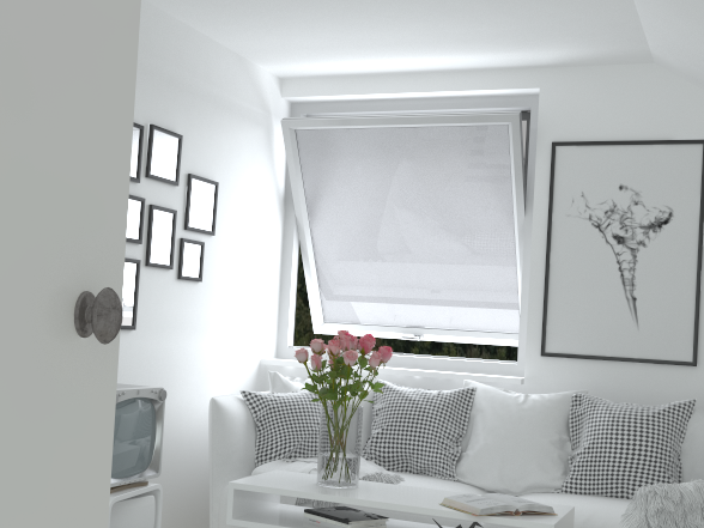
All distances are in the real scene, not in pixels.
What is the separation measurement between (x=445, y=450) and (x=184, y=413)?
1.24 meters

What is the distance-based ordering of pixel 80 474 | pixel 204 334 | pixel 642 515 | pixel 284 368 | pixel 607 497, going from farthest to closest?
pixel 284 368 → pixel 204 334 → pixel 607 497 → pixel 642 515 → pixel 80 474

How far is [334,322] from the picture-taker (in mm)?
6321

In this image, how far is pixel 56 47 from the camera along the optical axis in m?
0.72

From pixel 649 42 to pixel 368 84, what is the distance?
1.52 metres

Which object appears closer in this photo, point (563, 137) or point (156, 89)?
point (156, 89)

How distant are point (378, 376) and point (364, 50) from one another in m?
1.69

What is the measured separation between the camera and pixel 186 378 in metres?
5.03

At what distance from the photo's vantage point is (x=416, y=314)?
241 inches

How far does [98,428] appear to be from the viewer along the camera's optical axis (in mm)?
775

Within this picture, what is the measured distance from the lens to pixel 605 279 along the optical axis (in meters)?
5.30

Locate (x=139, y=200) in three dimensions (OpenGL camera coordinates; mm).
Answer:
(-920, 275, -4552)

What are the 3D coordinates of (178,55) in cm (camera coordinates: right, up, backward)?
(-80, 96, -487)

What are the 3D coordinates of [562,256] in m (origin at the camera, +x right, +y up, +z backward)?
(1.04, 0.03, -5.37)

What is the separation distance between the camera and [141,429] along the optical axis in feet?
12.9

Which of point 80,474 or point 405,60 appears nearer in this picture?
point 80,474

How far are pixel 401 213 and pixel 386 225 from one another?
0.12 metres

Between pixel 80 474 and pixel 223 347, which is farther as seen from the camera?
pixel 223 347

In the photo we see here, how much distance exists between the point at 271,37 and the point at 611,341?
7.23ft

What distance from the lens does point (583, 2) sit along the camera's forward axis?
4.41 metres

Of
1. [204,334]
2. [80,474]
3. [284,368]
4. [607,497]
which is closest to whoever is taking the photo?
[80,474]

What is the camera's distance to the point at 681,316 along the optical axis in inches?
203

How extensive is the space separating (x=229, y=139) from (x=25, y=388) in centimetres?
475
